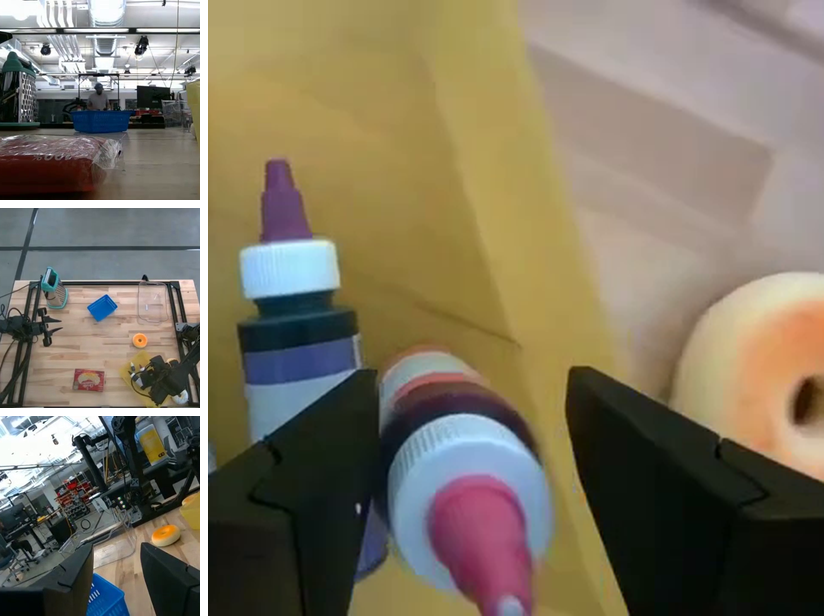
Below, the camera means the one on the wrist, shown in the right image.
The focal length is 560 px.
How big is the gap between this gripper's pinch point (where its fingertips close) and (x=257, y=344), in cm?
7.0

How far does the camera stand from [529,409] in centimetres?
19.4

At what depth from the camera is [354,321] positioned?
0.511ft

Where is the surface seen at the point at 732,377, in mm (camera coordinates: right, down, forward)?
(66, 21, 182)

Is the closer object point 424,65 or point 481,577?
point 481,577

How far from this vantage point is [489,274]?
18.9 centimetres

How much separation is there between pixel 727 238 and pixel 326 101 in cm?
14.6

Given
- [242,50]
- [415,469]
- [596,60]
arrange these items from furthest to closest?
[596,60]
[242,50]
[415,469]

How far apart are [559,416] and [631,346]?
0.035 m

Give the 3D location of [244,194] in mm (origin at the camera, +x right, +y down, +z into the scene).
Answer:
(-87, -37, 169)

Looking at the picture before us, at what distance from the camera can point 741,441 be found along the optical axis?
181mm

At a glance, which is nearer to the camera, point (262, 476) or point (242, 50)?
point (262, 476)

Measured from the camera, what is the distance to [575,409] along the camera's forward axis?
0.343ft

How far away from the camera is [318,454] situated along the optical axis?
0.069 meters

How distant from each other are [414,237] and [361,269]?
2.1 centimetres

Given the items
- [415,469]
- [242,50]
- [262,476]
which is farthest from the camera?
[242,50]

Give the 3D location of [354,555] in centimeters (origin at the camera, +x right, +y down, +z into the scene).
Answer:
(-2.5, 3.9, 8.4)

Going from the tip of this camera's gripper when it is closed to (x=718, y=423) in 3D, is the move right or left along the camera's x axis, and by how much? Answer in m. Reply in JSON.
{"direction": "right", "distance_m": 0.067}

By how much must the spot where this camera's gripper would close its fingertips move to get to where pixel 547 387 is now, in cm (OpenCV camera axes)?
(1.6, 0.8, 8.5)

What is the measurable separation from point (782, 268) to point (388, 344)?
0.143 meters

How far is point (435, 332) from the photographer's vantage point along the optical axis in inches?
7.29

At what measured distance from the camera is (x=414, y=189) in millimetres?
182

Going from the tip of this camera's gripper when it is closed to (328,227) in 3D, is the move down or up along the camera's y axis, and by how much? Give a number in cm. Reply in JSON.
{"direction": "up", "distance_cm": 4.5}

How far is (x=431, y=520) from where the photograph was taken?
0.271ft

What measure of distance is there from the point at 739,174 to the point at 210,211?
18.2cm

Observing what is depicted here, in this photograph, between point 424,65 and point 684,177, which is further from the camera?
point 684,177

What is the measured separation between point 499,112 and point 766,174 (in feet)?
0.326
